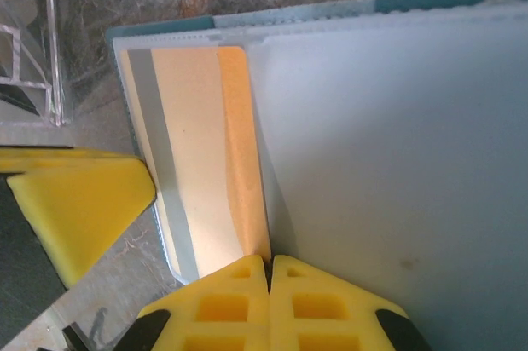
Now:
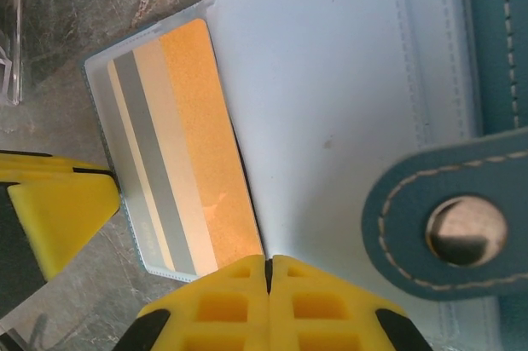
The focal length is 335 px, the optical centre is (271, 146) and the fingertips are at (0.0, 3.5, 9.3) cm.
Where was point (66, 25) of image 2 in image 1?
[97, 51]
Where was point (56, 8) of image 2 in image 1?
[87, 32]
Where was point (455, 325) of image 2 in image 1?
out of view
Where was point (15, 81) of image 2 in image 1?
[57, 102]
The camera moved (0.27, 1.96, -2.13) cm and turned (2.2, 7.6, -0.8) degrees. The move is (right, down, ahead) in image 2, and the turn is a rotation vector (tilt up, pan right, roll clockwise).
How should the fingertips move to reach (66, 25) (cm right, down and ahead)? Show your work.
Match in image 1: (97, 51)
Lens distortion: small
Without the rotation = (97, 51) rotated by (-2.2, -7.6, 0.8) degrees = (40, 55)
Shift in y = 55 - 25 = 30 px
Pixels from centre = 55 - 146 = -91 px
Depth = (focal length * move down - pixels from centre * move ahead) / shift = (335 * 1.96 - (-91) * (-2.13)) / 30 = (656.6 - 193.83) / 30 = 462.77 / 30 = 15.4 cm
Right of the camera = (x - centre x) * depth / focal length = (66 - 271) * 15.4 / 335 = -9.4 cm
Down from the camera = (y - centre y) * depth / focal length = (25 - 146) * 15.4 / 335 = -5.6 cm
Offset = (right, down, depth) - fingertips = (-9.4, -5.6, 15.4) - (0.0, 3.5, 9.3) = (-9.4, -9.1, 6.1) cm
Between the fingers? no
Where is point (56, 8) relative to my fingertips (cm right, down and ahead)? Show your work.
Match in image 1: (87, 32)
Lens distortion: small
Without the rotation = (87, 32) rotated by (-2.2, -7.6, 0.8) degrees = (29, 34)
Shift in x = 29 - 56 = -27 px
Pixels from centre = 29 - 271 = -242 px
Depth = (focal length * move right - pixels from centre * move ahead) / shift = (335 * 0.27 - (-242) * (-2.13)) / (-27) = (90.45 - 515.46) / (-27) = -425.01 / (-27) = 15.7 cm
Right of the camera ~ -10.2 cm
Down from the camera ~ -6.6 cm
Offset = (right, down, depth) - fingertips = (-10.2, -6.6, 15.7) - (0.0, 3.5, 9.3) = (-10.2, -10.1, 6.4) cm
Between the fingers? no
